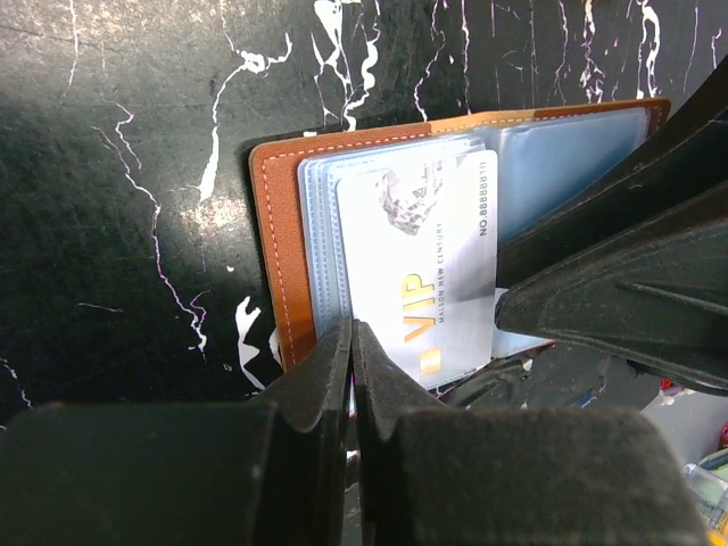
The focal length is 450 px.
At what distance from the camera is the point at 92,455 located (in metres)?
0.03

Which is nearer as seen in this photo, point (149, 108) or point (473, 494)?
point (473, 494)

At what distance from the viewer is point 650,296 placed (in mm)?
129

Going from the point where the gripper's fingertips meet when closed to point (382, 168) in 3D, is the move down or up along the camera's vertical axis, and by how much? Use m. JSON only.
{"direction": "up", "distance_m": 0.050}

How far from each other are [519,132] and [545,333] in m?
0.07

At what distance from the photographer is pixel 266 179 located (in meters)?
0.13

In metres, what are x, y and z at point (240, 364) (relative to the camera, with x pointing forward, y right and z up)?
(0.142, -0.037, -0.028)

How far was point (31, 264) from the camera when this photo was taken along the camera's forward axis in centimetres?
10.3

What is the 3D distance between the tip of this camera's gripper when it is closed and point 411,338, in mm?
26

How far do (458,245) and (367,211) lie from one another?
36mm

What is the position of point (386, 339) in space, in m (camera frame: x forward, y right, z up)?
(0.159, 0.011, -0.022)

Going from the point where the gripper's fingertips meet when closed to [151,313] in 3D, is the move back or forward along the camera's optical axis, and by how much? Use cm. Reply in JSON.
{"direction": "back", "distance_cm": 2.8}

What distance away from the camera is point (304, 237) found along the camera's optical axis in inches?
5.34

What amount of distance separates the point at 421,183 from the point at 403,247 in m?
0.02

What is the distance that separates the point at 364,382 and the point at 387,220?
0.206 feet

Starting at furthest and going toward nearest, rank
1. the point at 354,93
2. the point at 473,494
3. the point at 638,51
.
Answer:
the point at 638,51, the point at 354,93, the point at 473,494

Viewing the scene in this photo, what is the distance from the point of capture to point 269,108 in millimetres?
124

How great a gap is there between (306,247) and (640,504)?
0.12 m

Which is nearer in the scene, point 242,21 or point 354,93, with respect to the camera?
point 242,21

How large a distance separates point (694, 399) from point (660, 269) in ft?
1.42

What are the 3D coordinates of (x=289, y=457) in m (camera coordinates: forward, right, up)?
(0.038, -0.006, -0.016)

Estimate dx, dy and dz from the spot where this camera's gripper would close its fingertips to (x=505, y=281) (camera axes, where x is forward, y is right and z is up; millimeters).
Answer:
(14, 57, 16)

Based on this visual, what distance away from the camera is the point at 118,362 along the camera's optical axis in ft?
0.39

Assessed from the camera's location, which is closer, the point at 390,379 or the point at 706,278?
the point at 390,379

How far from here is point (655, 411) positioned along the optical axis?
15.27 inches

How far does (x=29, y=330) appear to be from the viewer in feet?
0.35

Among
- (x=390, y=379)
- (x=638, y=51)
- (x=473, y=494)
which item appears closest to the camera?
(x=473, y=494)
